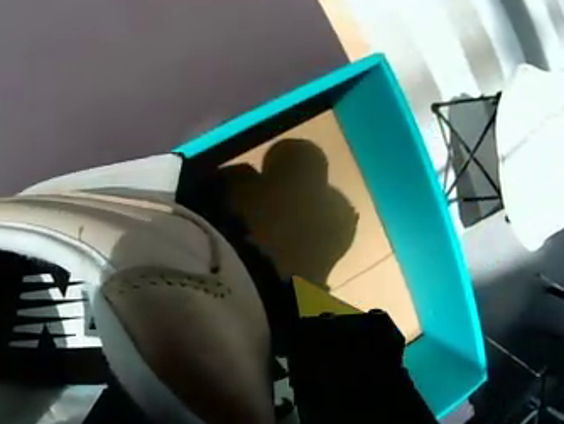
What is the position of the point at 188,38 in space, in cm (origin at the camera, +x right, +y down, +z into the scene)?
(-9.6, -17.6, 32.4)

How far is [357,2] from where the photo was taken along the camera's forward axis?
1.114 m

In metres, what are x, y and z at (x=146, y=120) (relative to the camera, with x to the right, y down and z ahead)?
(-0.137, -0.089, 0.331)

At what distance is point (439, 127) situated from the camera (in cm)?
128.5

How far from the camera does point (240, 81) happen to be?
34.5 cm

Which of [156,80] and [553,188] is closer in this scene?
[156,80]

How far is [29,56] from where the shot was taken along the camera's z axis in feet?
0.936

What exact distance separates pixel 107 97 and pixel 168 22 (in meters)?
0.100

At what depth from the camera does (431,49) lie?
1.219 meters

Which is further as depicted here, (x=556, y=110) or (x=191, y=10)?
(x=556, y=110)

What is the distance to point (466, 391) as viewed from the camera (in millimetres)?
329

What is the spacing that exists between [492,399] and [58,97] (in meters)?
2.520

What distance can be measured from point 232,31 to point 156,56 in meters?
0.084

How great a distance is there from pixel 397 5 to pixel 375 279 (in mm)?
1179

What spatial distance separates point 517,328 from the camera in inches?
65.74

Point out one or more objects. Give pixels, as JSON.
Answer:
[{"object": "shoe", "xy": [156, 291]}, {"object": "insole", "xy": [19, 326]}]

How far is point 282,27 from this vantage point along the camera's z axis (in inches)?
13.52

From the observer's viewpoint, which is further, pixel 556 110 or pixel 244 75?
pixel 556 110
